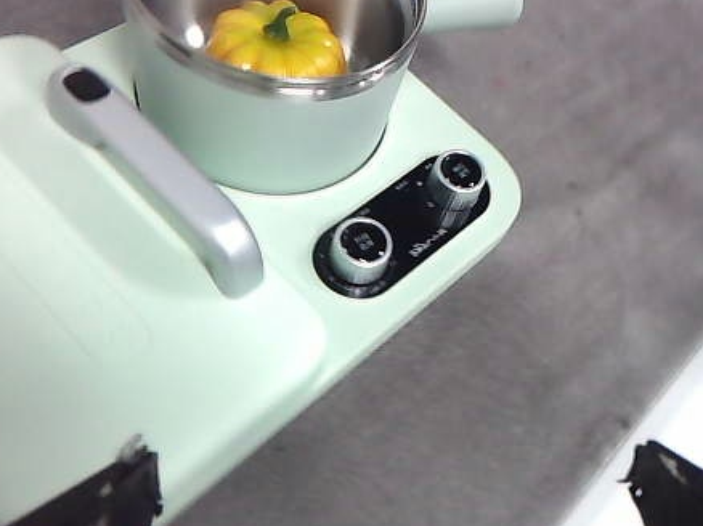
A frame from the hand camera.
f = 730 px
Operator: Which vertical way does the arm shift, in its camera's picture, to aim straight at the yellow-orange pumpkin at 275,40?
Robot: up
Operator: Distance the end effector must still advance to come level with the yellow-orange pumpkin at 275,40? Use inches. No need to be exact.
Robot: 12
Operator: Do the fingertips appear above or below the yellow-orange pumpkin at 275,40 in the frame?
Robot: below
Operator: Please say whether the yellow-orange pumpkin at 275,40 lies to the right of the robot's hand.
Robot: nope
